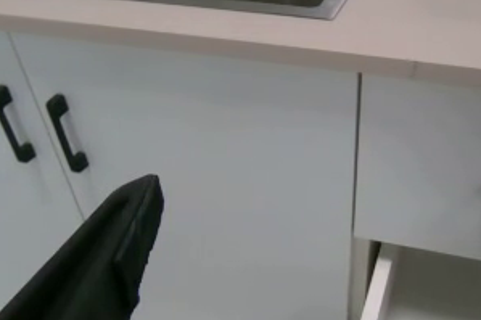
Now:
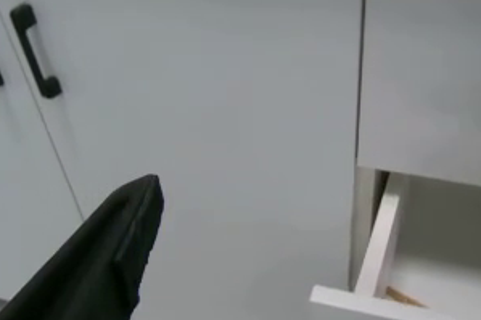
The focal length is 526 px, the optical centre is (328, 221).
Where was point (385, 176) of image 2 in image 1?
[378, 245]
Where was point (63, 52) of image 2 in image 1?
[92, 133]
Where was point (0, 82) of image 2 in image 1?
[33, 155]
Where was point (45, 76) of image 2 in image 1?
[74, 152]
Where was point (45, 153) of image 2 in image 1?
[71, 214]
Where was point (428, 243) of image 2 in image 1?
[420, 297]
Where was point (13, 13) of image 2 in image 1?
[49, 103]
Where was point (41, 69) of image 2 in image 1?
[70, 147]
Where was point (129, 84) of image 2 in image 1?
[150, 163]
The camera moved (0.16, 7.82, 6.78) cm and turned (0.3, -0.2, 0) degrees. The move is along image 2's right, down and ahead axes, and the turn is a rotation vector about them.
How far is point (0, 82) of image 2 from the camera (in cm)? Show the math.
Match in image 1: (33, 155)
Lens distortion: small
Corrected for the turn = (33, 155) rotated by (-0.3, 0.2, 0) degrees = (36, 158)
Disparity in y = 158 − 82 = 76 px
Pixels from centre = 158 − 221 = -63 px
Depth = (focal length × move down − pixels from centre × move ahead) / disparity = (526 × 7.82 − (-63) × 6.78) / 76 = (4113.32 − (-427.14)) / 76 = 4540.46 / 76 = 59.7 cm
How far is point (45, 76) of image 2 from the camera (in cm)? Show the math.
Match in image 1: (74, 152)
Lens distortion: small
Corrected for the turn = (74, 152) rotated by (-0.3, 0.2, 0) degrees = (76, 155)
Disparity in y = 155 − 76 = 79 px
Pixels from centre = 155 − 221 = -66 px
Depth = (focal length × move down − pixels from centre × move ahead) / disparity = (526 × 7.82 − (-66) × 6.78) / 79 = (4113.32 − (-447.48)) / 79 = 4560.8 / 79 = 57.7 cm
